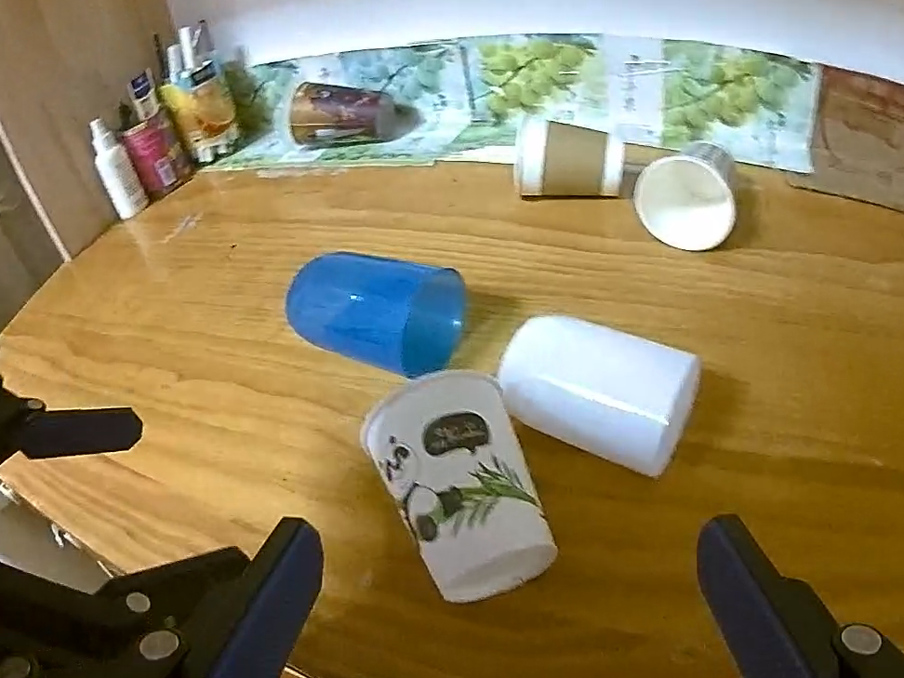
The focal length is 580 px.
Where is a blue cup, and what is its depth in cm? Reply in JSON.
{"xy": [392, 314], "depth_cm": 30.7}
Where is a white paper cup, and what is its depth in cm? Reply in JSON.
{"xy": [444, 449], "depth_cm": 23.0}
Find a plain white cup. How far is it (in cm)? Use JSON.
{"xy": [614, 394], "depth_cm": 25.7}
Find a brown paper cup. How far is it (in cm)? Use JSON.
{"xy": [557, 159], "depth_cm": 42.7}
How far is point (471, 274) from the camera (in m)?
0.41
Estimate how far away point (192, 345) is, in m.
0.39
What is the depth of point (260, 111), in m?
0.65
